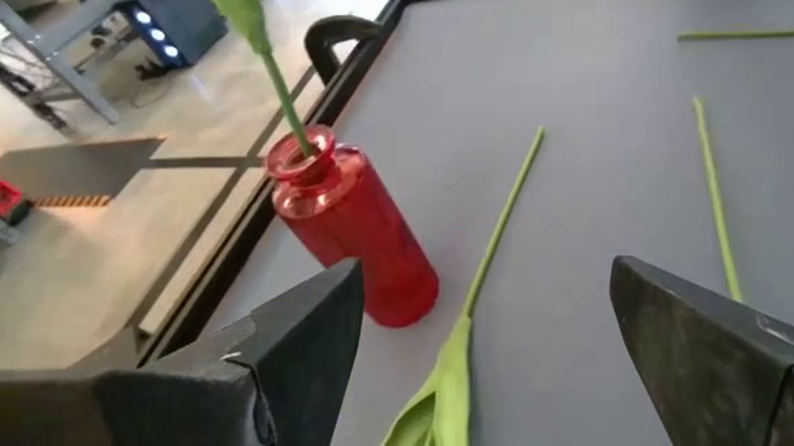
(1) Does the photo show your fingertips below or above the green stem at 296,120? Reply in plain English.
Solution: The fingertips appear below the green stem at 296,120 in the photo.
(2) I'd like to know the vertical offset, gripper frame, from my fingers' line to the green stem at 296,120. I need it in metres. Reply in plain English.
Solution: Estimate: 0.021 metres up.
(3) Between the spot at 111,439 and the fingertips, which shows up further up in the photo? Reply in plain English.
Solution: The fingertips are further up in the photo.
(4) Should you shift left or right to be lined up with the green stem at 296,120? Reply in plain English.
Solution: I'd say left.
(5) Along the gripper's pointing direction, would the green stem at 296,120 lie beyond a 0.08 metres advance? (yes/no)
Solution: Yes.
